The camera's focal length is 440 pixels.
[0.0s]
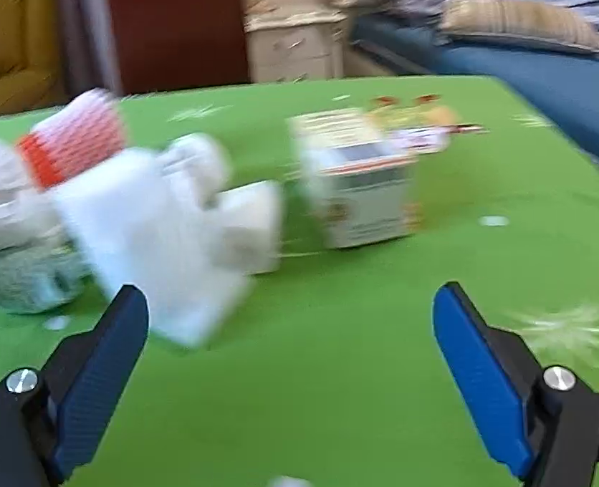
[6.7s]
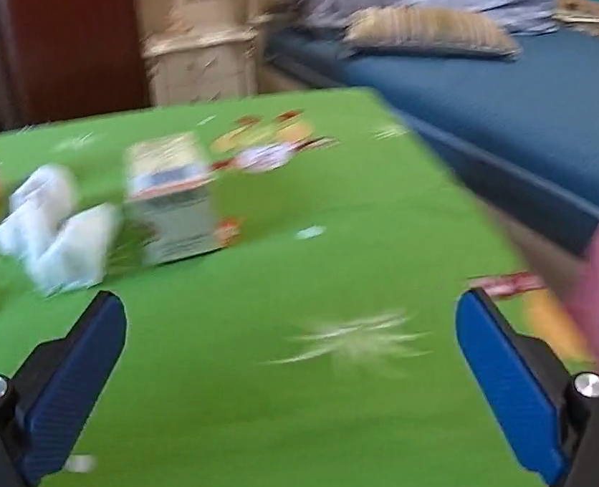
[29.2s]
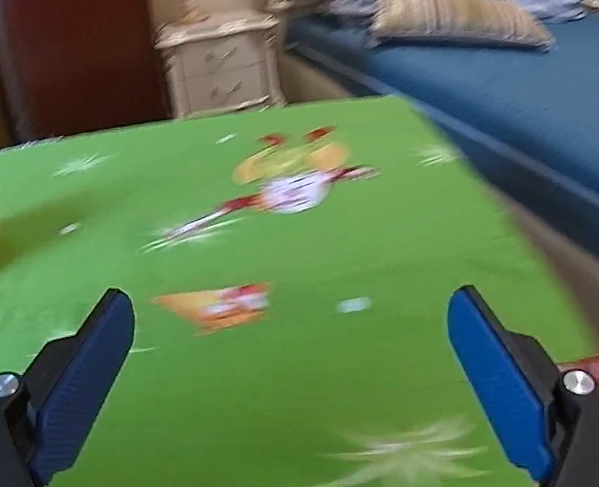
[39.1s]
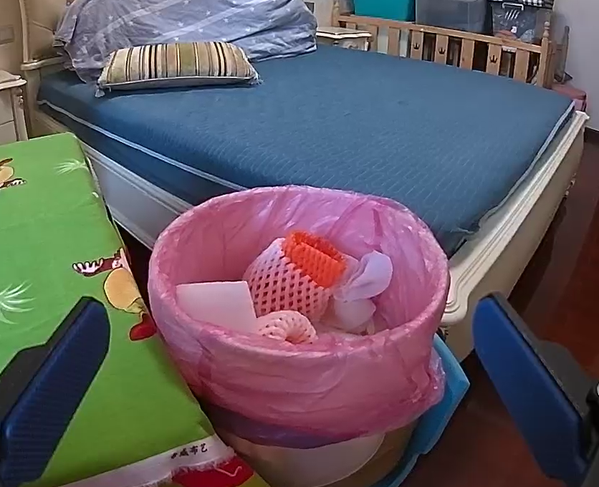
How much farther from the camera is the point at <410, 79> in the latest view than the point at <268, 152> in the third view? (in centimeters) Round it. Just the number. 125
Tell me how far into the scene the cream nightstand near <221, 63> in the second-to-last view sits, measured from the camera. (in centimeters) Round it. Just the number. 156
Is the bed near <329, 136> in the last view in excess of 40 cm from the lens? Yep.
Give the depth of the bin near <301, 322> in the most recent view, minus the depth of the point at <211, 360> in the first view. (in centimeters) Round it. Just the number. 17
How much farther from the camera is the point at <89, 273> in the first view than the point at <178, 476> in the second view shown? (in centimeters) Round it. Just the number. 10
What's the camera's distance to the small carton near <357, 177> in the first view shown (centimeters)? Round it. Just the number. 23
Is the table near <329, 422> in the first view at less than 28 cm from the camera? Yep.
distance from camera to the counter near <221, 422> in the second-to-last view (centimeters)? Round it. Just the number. 20
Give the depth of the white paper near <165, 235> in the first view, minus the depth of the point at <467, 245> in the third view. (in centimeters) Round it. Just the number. -8
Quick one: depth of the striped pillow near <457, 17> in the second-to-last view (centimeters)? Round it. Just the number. 109
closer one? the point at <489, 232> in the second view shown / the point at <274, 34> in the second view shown point at <489, 232> in the second view shown
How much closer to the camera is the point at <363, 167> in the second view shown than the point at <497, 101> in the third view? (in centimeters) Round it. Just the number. 44
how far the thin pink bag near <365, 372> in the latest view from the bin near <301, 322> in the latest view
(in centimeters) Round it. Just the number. 13
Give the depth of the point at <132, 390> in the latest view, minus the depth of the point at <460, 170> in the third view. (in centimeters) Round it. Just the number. -10
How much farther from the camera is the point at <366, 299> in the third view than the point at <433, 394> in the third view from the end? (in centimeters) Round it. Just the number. 7
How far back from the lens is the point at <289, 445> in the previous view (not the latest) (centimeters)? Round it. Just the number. 19
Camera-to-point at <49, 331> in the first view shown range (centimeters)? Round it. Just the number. 22
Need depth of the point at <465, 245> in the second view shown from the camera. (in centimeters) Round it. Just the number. 27
